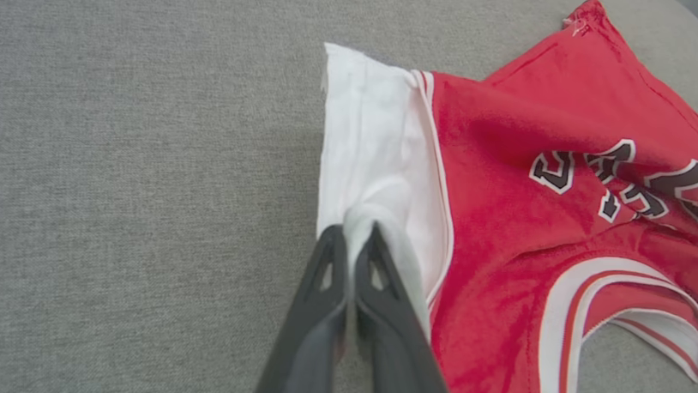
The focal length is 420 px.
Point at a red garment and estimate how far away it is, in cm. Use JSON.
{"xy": [620, 220], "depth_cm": 23.3}
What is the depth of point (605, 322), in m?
0.213
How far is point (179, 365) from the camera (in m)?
0.159
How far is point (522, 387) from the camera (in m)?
0.187
